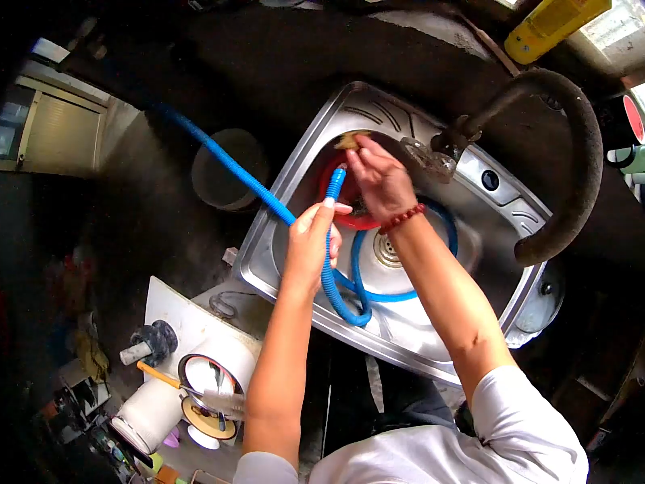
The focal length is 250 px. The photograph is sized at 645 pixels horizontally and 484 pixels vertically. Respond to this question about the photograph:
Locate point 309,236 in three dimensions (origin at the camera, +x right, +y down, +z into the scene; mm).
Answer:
(-16, -6, 301)

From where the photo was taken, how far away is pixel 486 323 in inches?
10.35

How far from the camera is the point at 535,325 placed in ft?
2.06

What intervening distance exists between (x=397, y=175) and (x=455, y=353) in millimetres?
261

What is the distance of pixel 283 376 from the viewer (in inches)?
10.91

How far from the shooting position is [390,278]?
22.64 inches

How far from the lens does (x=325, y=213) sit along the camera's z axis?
12.46 inches

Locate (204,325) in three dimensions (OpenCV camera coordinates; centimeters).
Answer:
(-32.3, 21.8, 58.5)

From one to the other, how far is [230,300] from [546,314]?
1.16 meters

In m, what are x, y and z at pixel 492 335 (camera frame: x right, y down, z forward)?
(0.220, 0.124, 0.252)

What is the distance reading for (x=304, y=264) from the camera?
0.29 m

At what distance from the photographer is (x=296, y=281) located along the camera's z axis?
292 millimetres

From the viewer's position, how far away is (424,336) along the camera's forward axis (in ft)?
1.72

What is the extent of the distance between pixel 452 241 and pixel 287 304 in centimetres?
44.7

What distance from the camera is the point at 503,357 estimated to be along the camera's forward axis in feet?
0.74
